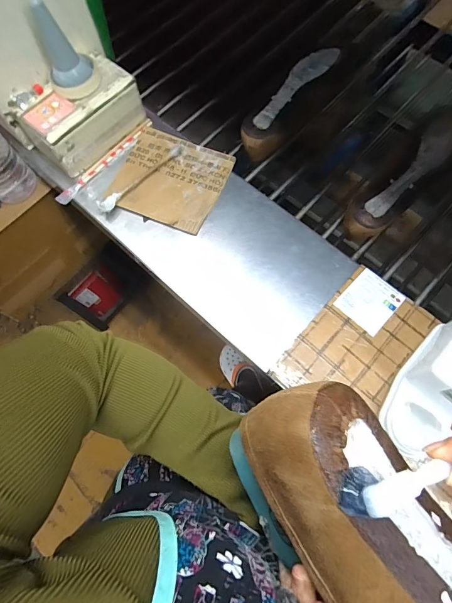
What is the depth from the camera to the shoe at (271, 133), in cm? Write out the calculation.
Opposite edges: (339, 48), (245, 152)
Physical size across the line of sight ≈ 27.7 cm
Size in pixels = √((339 - 245)² + (152 - 48)²) = 140 px
Focal length ≈ 360 px
Distance = focal length · physical size / size in pixels = 360 · 27.7 / 140 = 71.2 cm
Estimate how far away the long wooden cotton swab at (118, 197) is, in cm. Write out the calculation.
Opposite edges: (101, 211), (181, 144)
Physical size across the line of sight ≈ 18.7 cm
Size in pixels = √((181 - 101)² + (211 - 144)²) = 104 px
Distance = focal length · physical size / size in pixels = 360 · 18.7 / 104 = 64.7 cm
